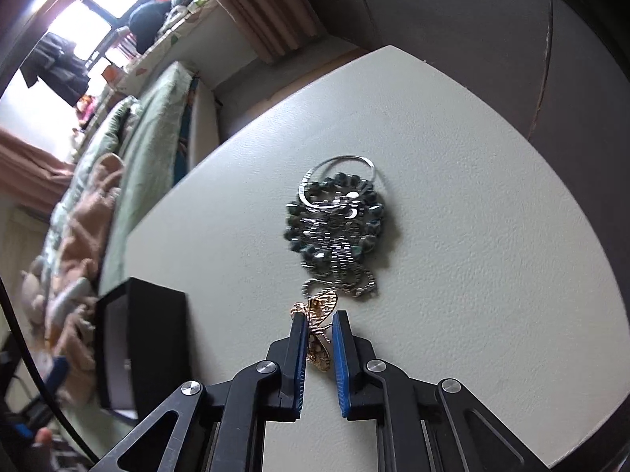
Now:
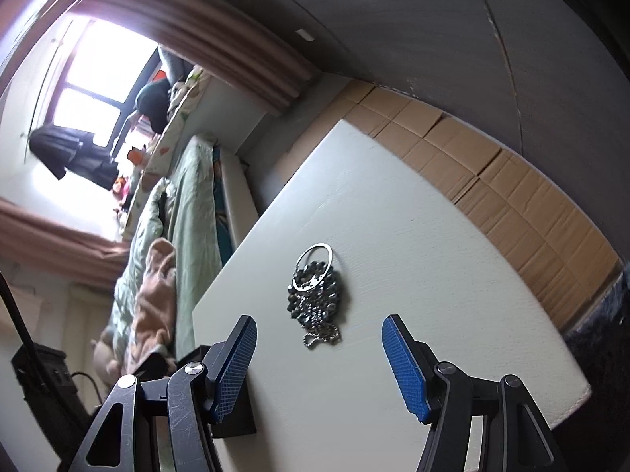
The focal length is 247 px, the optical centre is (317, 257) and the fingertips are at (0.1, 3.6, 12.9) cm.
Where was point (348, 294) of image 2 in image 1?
[395, 227]
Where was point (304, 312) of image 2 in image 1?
[317, 244]
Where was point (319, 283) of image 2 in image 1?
[349, 202]
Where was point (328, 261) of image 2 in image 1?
[369, 175]
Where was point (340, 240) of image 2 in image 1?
[381, 156]
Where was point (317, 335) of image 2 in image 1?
[335, 282]
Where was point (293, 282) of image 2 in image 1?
[300, 197]
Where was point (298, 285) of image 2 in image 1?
[309, 201]
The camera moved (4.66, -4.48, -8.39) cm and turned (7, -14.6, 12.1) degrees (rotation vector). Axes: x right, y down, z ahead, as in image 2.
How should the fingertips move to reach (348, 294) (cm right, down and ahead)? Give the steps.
Match in image 1: (395, 227)
Lens distortion: small
Without the rotation = (395, 227) rotated by (-7, 14.6, -12.1) degrees = (464, 231)
Disparity in x = 464 - 348 = 116 px
Pixels from centre = 464 - 317 = 147 px
Depth = (focal length · move right - pixels from centre · move ahead) / disparity = (247 · 4.66 - 147 · (-8.39)) / 116 = (1151.02 - (-1233.33)) / 116 = 2384.35 / 116 = 20.6 cm
Right of the camera = (x - centre x) · depth / focal length = (348 - 317) · 20.6 / 247 = 2.6 cm
Down from the camera = (y - centre y) · depth / focal length = (294 - 257) · 20.6 / 247 = 3.1 cm
From the fingertips = (right, down, depth) - fingertips = (2.6, 3.1, 20.6) - (0.1, 3.6, 12.9) = (2.5, -0.5, 7.7) cm
If I closed now, would that point be between the fingertips? no
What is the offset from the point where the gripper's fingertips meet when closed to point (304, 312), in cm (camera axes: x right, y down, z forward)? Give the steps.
Match in image 1: (317, 244)
Lens distortion: small
Without the rotation = (317, 244) rotated by (-7, 14.6, -12.1) degrees = (381, 268)
Disparity in x = 381 - 304 = 77 px
Pixels from centre = 381 - 317 = 64 px
Depth = (focal length · move right - pixels from centre · move ahead) / disparity = (247 · 4.66 - 64 · (-8.39)) / 77 = (1151.02 - (-536.96)) / 77 = 1687.98 / 77 = 21.9 cm
Right of the camera = (x - centre x) · depth / focal length = (304 - 317) · 21.9 / 247 = -1.2 cm
Down from the camera = (y - centre y) · depth / focal length = (312 - 257) · 21.9 / 247 = 4.9 cm
From the fingertips = (right, down, depth) - fingertips = (-1.2, 4.9, 21.9) - (0.1, 3.6, 12.9) = (-1.3, 1.3, 9.0) cm
If I closed now, would that point be between the fingertips? no
